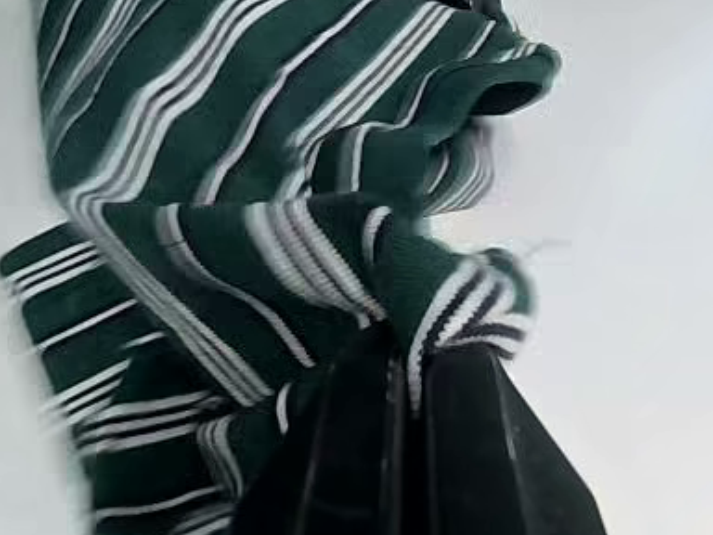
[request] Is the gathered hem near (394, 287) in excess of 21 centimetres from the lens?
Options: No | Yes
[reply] No
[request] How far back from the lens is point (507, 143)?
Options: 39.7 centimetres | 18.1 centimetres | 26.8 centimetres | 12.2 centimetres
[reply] 26.8 centimetres
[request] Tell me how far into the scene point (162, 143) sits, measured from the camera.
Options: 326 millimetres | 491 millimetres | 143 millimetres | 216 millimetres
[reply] 216 millimetres
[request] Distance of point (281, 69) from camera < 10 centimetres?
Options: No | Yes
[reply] No
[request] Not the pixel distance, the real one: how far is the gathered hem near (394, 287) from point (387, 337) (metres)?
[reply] 0.011 metres
